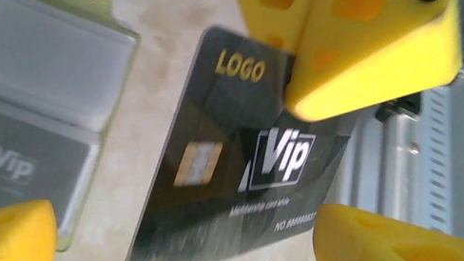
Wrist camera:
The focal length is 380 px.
Prompt: Which sideways direction should the gripper take to line up with the card holder at (13, 129)?
Response: left

Prompt: Is it true that advancing the gripper 0.2 m would make its fingertips overshoot the card holder at (13, 129)? True or false?
Response: True.

